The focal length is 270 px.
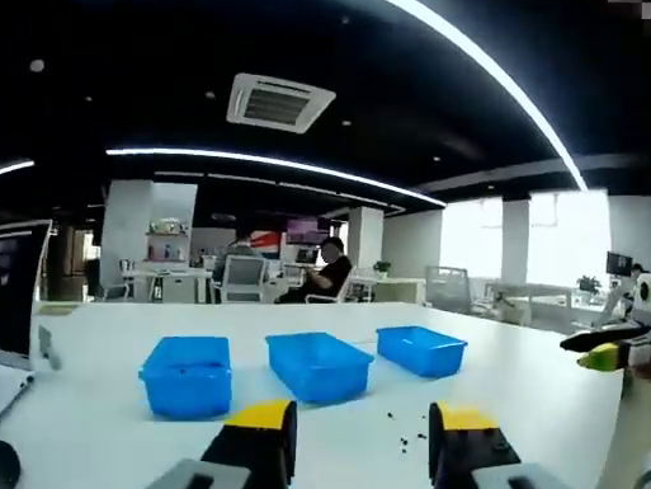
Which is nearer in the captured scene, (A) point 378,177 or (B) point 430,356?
(B) point 430,356

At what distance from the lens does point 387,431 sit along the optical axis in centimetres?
24.2

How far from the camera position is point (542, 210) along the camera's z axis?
3.577 metres

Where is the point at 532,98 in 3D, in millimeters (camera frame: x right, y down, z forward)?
(1809, -1464, 1646)

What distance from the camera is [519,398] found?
0.274 metres

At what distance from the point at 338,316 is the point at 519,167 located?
150.41 inches

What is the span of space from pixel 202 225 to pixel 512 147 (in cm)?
519.3

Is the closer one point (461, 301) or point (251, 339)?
point (251, 339)

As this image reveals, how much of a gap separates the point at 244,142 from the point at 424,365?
356.8cm

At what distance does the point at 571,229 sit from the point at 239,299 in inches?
198.33

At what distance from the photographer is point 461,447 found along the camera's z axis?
52 mm

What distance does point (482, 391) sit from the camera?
316mm

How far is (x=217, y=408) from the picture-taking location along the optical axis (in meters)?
0.258

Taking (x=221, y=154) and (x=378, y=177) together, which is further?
(x=378, y=177)

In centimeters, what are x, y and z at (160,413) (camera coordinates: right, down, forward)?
(-20.8, 18.9, 23.0)

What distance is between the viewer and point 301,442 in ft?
0.721

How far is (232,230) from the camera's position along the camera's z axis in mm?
5047
